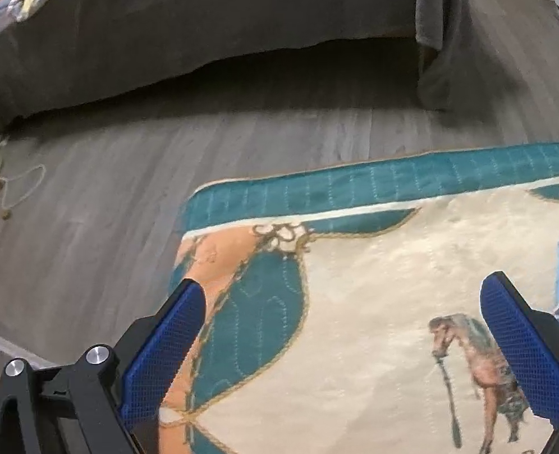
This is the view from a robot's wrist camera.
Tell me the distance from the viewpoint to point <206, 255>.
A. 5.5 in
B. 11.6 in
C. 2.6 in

B

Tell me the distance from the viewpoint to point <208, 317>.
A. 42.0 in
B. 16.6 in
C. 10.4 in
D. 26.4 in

C

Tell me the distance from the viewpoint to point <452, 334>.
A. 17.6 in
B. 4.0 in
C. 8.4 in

C

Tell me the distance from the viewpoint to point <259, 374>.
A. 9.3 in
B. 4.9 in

A

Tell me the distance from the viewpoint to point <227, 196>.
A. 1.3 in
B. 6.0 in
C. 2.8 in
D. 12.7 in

D

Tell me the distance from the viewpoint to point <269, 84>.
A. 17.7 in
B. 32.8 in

B

